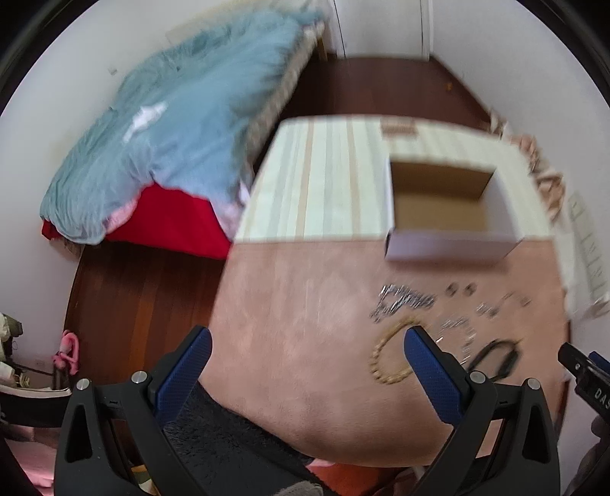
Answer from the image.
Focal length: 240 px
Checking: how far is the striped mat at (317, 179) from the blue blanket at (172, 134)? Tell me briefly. Looks like 28.9 cm.
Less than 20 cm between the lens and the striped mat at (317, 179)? no
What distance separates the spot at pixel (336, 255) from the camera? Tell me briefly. 31.7 cm, roughly.
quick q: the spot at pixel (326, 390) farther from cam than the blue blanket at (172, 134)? no
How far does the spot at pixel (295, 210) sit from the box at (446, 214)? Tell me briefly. About 23.6 cm.
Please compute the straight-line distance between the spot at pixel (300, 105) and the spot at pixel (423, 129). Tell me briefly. My estimate is 121.3 cm.
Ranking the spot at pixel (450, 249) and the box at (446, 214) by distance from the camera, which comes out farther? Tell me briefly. The box at (446, 214) is further away.
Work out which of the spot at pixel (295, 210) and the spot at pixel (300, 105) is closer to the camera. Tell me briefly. The closer one is the spot at pixel (295, 210).
